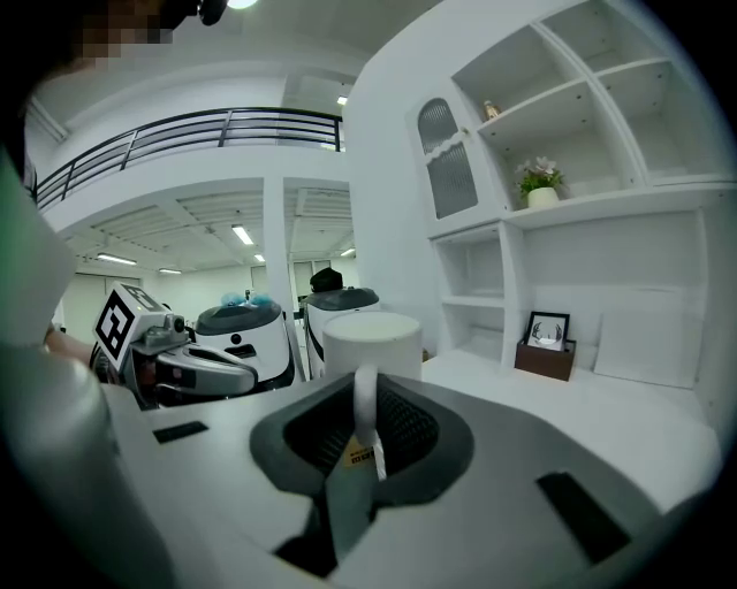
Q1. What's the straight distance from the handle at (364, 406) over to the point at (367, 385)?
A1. 1.4 centimeters

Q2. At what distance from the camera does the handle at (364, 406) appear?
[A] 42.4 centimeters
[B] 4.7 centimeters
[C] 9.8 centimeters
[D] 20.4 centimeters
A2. C

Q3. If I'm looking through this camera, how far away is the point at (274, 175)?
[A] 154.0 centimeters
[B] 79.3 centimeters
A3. A

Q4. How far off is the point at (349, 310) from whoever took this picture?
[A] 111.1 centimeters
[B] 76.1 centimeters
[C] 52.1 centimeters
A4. A

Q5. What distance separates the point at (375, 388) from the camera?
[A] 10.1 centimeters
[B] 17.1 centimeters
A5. A

